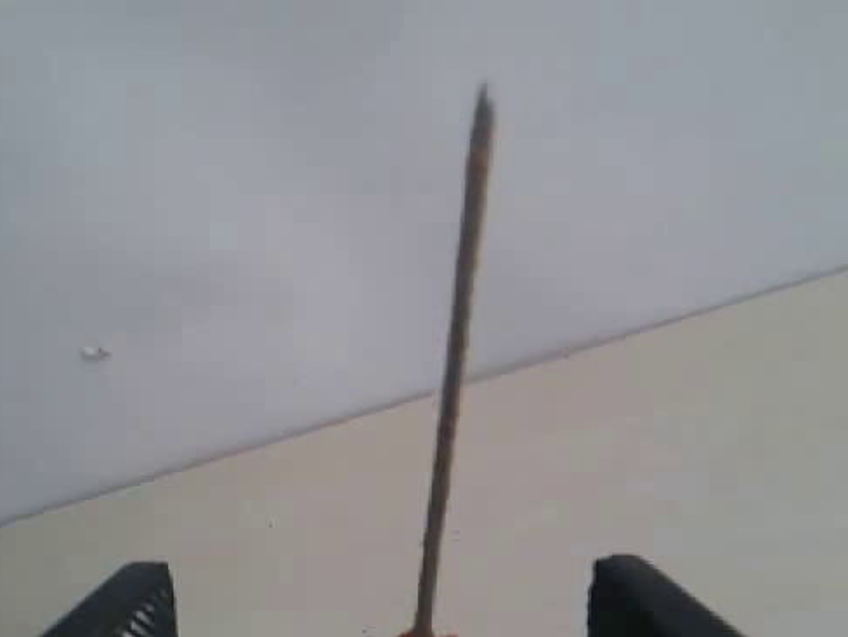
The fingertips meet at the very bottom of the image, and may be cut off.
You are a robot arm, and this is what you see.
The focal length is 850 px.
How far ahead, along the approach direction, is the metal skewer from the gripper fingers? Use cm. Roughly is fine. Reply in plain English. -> Counting only the direction the gripper points, the metal skewer is ahead of the jaw tips by 29 centimetres.
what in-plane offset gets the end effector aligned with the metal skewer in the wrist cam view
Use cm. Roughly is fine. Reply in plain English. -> For the TCP to aim directly at the metal skewer, the required in-plane correction is 5 centimetres right and 3 centimetres up.
